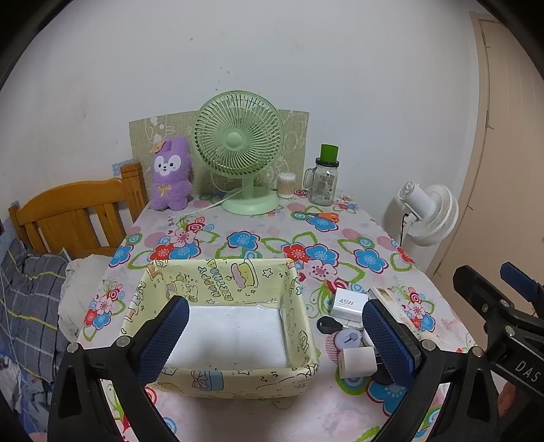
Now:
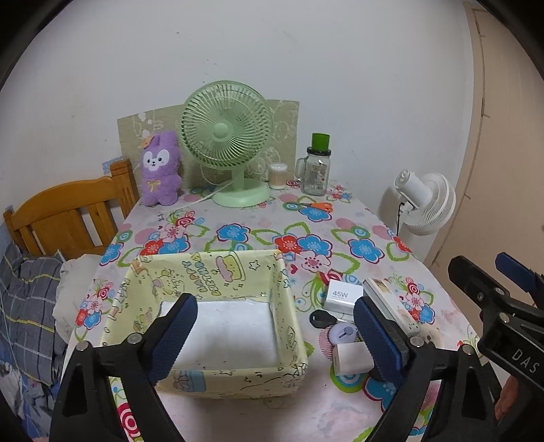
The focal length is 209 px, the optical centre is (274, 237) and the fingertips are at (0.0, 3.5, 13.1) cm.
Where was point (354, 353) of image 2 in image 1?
[359, 357]
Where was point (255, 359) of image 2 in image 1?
[265, 362]
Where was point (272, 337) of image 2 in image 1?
[282, 341]
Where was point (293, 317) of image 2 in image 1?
[305, 322]
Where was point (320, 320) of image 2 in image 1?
[327, 326]
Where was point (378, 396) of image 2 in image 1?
[380, 399]
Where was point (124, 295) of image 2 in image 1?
[141, 298]
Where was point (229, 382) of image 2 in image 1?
[245, 382]
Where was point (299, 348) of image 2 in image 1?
[311, 350]
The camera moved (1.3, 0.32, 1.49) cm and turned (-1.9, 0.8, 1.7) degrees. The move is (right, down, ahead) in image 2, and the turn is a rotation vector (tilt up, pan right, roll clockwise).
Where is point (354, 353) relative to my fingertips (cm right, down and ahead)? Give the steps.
In image 1: (359, 357)
Lens distortion: too large to triangulate
Depth by eye ≈ 21.5 cm
Right of the camera ≈ 9.9 cm
Down from the camera ≈ 14.2 cm
From the fingertips = (right, down, depth) − fingertips = (9.9, 14.2, 21.5) − (0.0, 3.5, 13.1) = (9.9, 10.7, 8.4) cm
Between the fingers? no
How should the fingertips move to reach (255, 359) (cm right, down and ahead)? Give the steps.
In image 1: (265, 362)
Lens distortion: too large to triangulate
Depth by eye ≈ 22.5 cm
Right of the camera ≈ -2.3 cm
Down from the camera ≈ 15.0 cm
From the fingertips = (right, down, depth) − fingertips = (-2.3, 15.0, 22.5) − (0.0, 3.5, 13.1) = (-2.3, 11.5, 9.4) cm
Between the fingers? no
